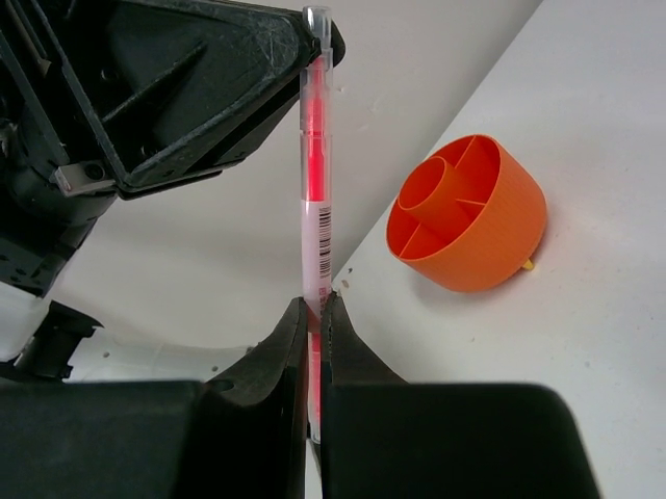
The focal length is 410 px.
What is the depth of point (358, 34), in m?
0.615
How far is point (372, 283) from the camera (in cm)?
61.1
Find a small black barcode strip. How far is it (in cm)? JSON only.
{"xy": [325, 212], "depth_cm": 13.6}
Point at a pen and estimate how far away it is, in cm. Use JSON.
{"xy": [315, 77], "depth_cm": 12.1}
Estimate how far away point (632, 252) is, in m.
0.325
